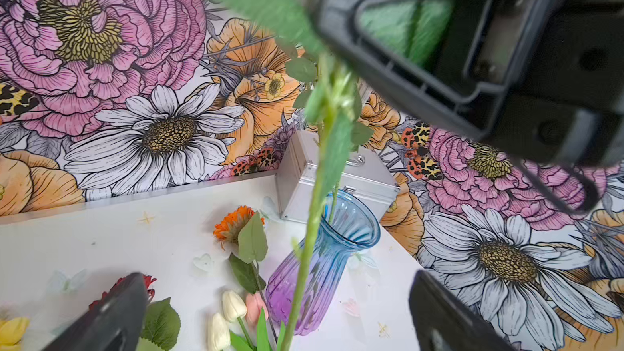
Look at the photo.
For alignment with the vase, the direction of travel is right.
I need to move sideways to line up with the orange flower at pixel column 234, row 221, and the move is nine centimetres to the left.
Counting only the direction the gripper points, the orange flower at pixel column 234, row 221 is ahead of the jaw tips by thirty-two centimetres.
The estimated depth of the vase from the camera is thirty-five centimetres.
